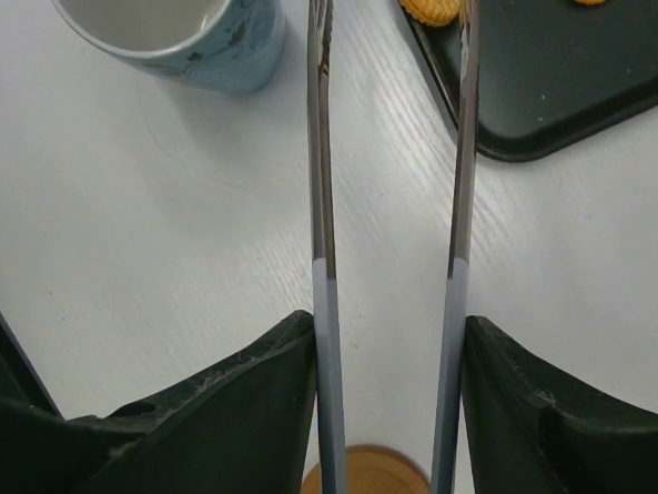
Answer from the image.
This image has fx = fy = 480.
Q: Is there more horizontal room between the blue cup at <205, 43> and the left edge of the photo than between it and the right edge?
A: no
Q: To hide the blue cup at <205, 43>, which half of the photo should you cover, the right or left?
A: left
